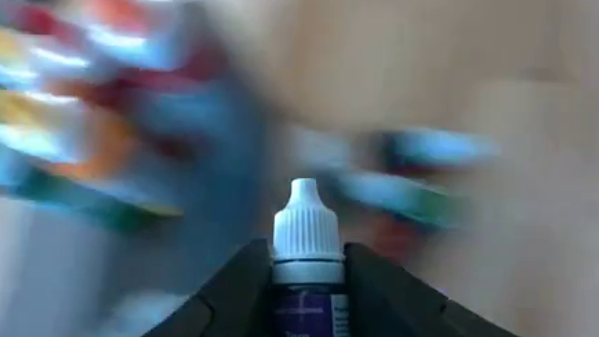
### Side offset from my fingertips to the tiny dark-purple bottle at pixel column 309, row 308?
Left: 0.3 cm

